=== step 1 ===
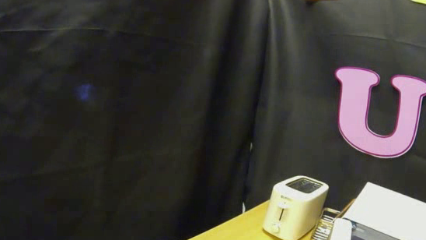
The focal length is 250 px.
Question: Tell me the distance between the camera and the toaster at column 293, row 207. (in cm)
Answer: Looks like 58.1 cm.

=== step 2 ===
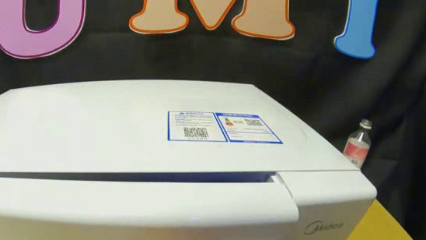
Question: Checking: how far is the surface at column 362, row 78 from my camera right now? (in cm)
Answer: 53.8 cm, roughly.

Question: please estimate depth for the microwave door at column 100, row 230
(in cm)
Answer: 9.5 cm, roughly.

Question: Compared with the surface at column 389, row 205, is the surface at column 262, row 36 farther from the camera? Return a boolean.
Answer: False

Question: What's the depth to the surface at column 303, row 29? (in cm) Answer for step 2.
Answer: That's 49.1 cm.

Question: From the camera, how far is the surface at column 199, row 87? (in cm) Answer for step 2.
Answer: Roughly 30.2 cm.

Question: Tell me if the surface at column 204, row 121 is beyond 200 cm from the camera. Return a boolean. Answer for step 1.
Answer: False

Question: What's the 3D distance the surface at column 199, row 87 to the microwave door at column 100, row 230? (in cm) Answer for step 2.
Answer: 23.4 cm

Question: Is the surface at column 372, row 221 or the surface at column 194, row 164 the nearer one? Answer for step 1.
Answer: The surface at column 372, row 221, I think.

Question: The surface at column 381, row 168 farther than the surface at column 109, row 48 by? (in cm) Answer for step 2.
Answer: I'd say 21.7 cm.

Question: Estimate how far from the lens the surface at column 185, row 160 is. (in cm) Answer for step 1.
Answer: That's 70.2 cm.

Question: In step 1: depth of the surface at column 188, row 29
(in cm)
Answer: Around 68.6 cm.

